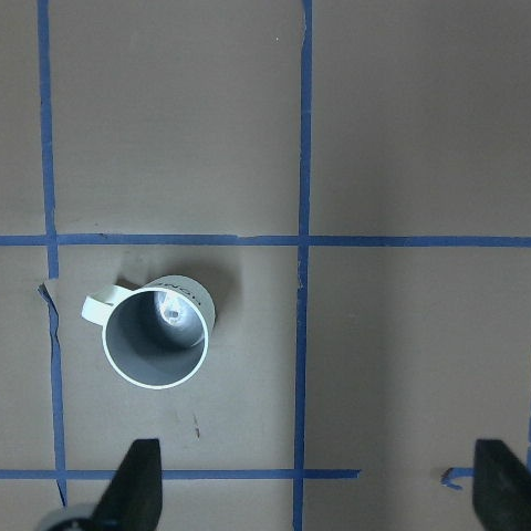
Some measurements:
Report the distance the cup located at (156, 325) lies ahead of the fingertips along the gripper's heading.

Approximately 34.2cm.

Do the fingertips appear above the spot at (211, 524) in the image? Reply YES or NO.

YES.

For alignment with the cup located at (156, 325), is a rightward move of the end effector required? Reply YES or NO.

NO.

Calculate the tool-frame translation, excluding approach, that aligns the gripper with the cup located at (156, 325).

Left by 12.8cm; down by 3.6cm.

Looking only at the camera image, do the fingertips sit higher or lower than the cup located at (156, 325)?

Lower.

